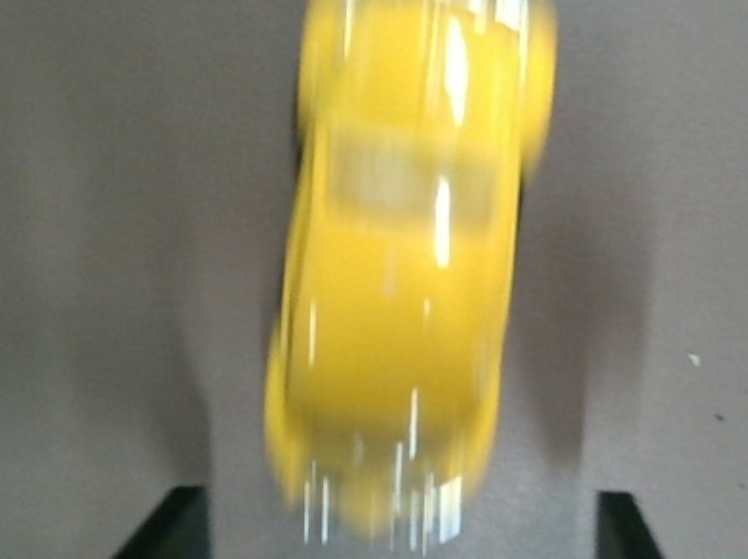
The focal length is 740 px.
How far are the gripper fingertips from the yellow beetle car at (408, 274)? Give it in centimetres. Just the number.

7.1

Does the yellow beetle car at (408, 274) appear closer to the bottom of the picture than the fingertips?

no

